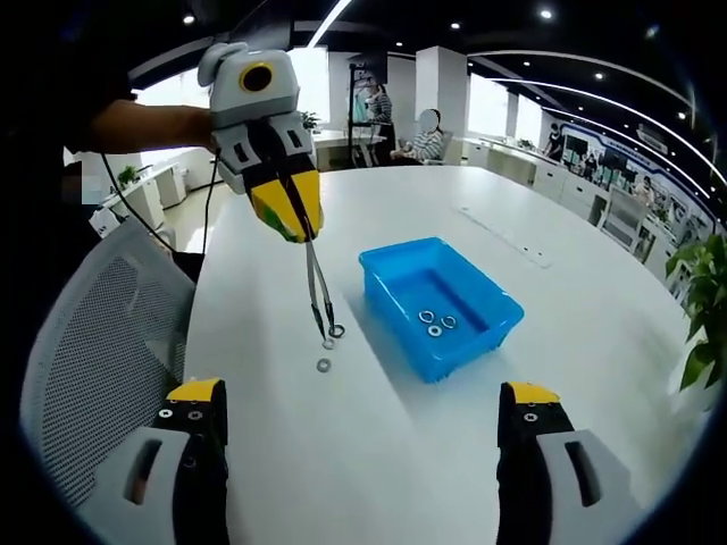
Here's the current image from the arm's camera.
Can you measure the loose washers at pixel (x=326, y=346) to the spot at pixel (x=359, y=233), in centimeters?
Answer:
25.3
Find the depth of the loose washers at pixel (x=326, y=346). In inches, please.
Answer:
9.5
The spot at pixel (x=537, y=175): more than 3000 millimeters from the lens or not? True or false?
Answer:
False.
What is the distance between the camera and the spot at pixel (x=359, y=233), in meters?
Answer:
0.439
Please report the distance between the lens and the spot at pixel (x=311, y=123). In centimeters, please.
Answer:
264.3
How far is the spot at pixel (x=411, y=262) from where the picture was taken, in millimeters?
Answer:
323
